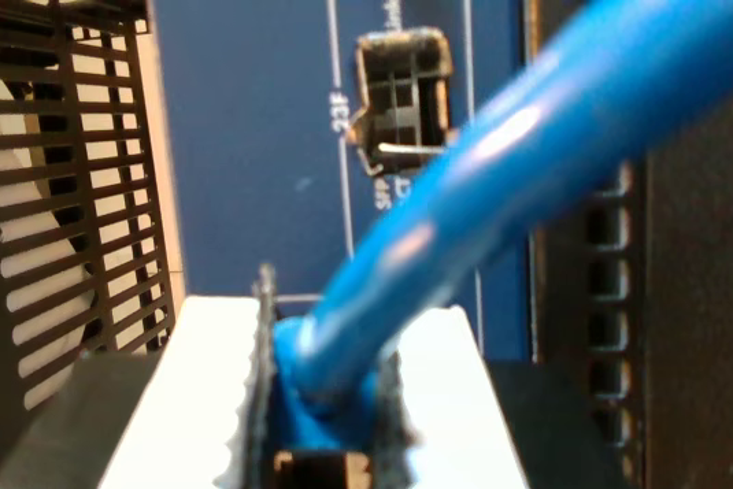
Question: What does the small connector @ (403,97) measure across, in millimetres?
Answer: 10 millimetres

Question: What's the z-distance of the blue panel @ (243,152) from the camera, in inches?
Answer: 4.0 inches

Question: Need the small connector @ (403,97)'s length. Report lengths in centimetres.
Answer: 1.6 centimetres

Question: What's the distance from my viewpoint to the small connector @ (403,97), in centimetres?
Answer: 9.9 centimetres

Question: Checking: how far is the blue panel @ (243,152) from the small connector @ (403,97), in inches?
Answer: 0.8 inches

